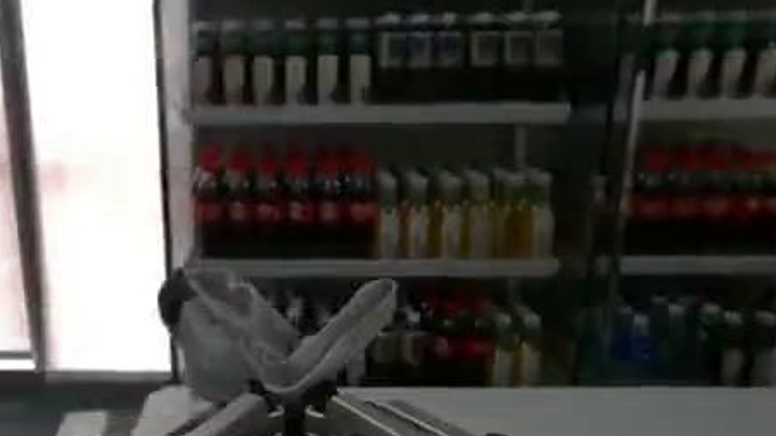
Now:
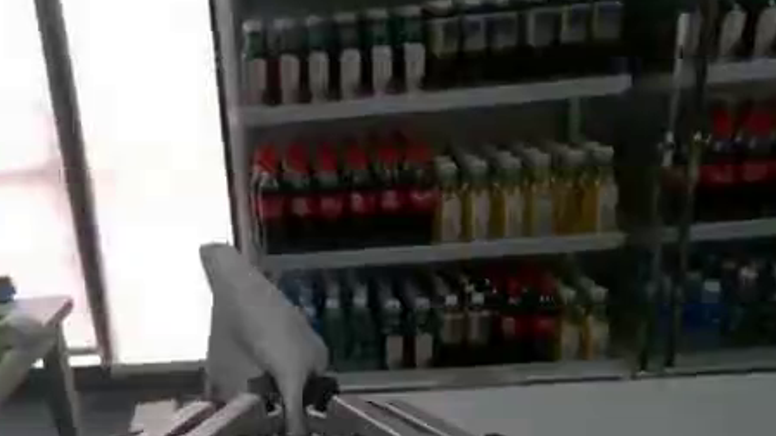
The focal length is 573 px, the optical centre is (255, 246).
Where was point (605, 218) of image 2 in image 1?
[541, 245]
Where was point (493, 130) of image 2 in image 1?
[437, 150]
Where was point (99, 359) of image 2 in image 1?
[33, 363]
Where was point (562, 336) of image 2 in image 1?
[495, 362]
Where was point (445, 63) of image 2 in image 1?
[390, 77]
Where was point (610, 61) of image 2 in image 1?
[553, 89]
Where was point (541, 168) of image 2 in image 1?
[481, 190]
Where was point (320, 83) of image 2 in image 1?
[266, 87]
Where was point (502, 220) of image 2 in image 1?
[439, 240]
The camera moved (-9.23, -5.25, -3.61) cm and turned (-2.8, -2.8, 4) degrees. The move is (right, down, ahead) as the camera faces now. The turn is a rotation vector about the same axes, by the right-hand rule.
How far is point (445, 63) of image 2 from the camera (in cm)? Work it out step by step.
Same point in image 1: (390, 77)
Lens distortion: small
With the camera's turn undone = (390, 77) rotated by (2.8, 2.8, -4) degrees = (409, 33)
Parallax in x = 409 - 445 = -36 px
Pixels from centre = 409 - 255 = 154 px
Depth = (focal length * move right - pixels from centre * move ahead) / parallax = (573 * (-9.23) - 154 * (-3.61)) / (-36) = (-5288.79 - (-555.94)) / (-36) = -4732.85 / (-36) = 131.5 cm
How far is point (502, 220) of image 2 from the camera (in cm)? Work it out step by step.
Same point in image 1: (439, 240)
Lens distortion: small
With the camera's turn undone = (439, 240) rotated by (2.8, 2.8, -4) degrees = (469, 198)
Parallax in x = 469 - 502 = -33 px
Pixels from centre = 469 - 255 = 214 px
Depth = (focal length * move right - pixels from centre * move ahead) / parallax = (573 * (-9.23) - 214 * (-3.61)) / (-33) = (-5288.79 - (-772.54)) / (-33) = -4516.25 / (-33) = 136.9 cm
